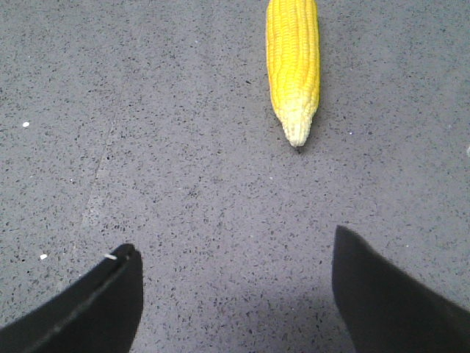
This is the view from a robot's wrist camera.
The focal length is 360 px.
| wrist-cam gripper alignment to the corn at pixel (292, 63) | 5 cm right and 5 cm up. |
| remaining stroke from the gripper tips to the corn at pixel (292, 63) | 23 cm. |
